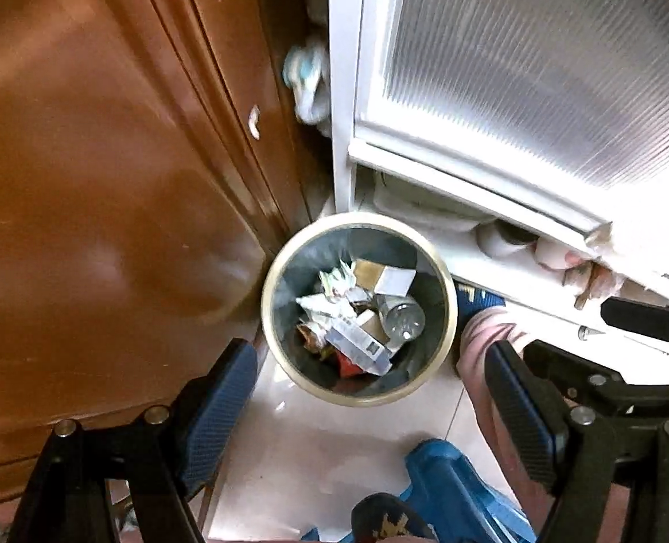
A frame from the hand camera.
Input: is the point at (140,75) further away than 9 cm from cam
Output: yes
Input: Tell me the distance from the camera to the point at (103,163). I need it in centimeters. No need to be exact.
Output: 13 cm
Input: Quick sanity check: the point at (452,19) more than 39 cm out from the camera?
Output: no
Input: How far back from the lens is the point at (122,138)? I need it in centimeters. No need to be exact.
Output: 13 cm
